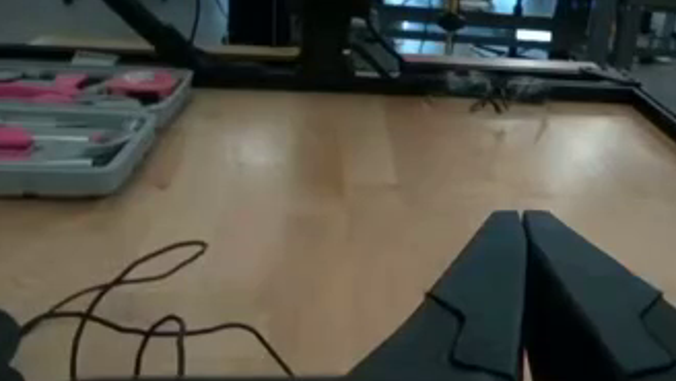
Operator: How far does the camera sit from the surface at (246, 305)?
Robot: 16.0 inches
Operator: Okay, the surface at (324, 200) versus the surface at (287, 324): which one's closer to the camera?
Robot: the surface at (287, 324)
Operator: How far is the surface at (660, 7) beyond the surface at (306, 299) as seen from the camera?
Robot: 68.6 inches
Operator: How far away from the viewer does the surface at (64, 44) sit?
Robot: 30.6 inches
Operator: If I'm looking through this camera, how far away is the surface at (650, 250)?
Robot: 18.1 inches
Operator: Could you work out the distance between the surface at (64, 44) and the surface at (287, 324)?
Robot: 20.6 inches
